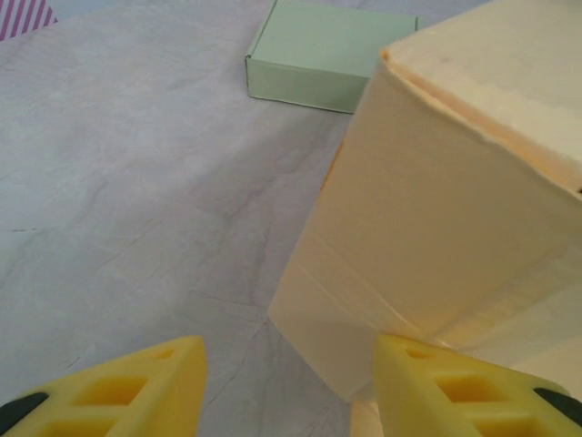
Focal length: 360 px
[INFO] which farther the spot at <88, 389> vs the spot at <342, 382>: the spot at <342, 382>
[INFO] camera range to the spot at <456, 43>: 67 mm
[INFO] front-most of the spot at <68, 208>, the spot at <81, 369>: the spot at <81, 369>
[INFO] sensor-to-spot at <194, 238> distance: 261 mm
